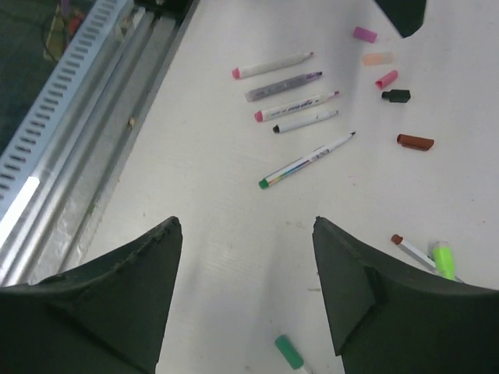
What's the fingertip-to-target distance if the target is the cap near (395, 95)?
32.3cm.
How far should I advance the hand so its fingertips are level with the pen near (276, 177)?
14.0cm.
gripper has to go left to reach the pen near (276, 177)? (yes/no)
No.
